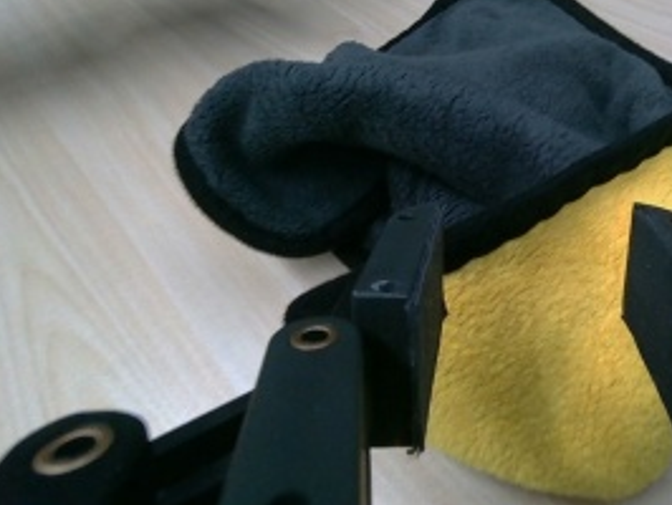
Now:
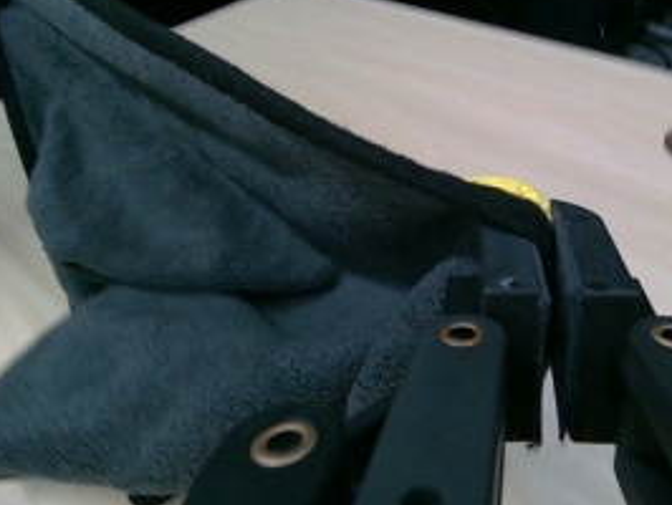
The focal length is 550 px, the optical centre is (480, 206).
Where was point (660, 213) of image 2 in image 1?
out of view
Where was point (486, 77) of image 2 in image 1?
out of view
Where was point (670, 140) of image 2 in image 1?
out of view
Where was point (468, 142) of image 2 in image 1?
out of view
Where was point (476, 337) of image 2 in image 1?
on the gripper
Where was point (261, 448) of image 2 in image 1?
on the gripper
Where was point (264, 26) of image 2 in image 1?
out of view
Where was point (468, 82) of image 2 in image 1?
out of view
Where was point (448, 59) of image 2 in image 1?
out of view
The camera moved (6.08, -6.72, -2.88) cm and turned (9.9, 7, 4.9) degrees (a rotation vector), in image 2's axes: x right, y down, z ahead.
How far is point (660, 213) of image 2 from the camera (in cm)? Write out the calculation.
In image 1: out of view, so can't triangulate
Depth ≈ 33.2 cm
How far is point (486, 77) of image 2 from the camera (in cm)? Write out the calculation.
In image 1: out of view, so can't triangulate
Depth ≈ 46.9 cm
